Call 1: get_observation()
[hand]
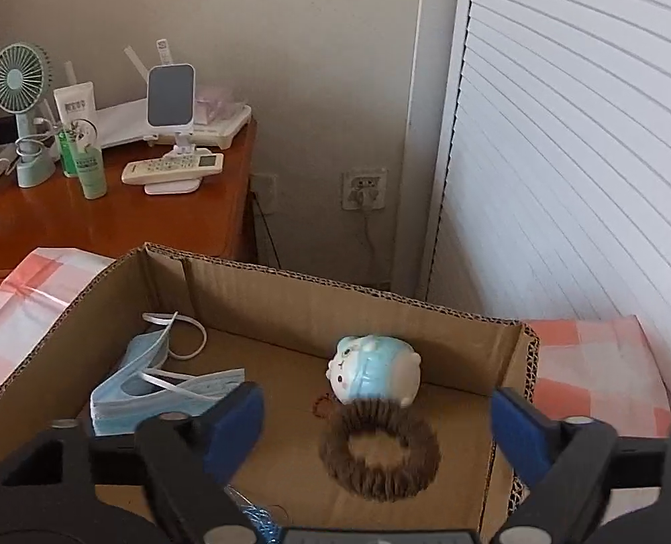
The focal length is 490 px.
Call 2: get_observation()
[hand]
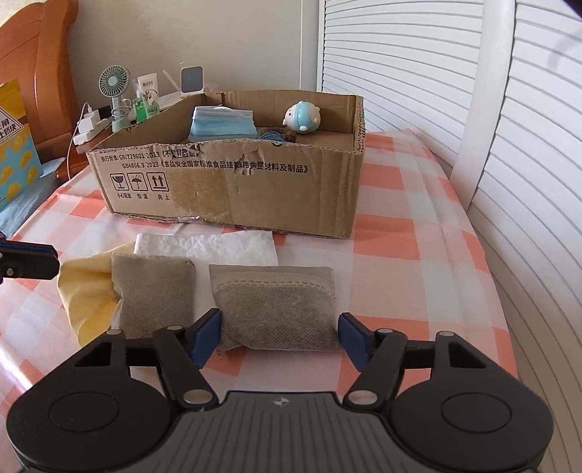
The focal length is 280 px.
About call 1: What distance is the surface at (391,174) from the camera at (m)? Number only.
0.941
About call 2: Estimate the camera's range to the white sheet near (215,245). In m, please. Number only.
0.211
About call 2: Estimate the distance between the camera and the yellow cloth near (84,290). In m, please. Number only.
0.145
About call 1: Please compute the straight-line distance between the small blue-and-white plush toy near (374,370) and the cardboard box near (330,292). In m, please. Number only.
0.054
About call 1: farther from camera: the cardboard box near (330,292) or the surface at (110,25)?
surface at (110,25)
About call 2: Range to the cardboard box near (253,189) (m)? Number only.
0.206
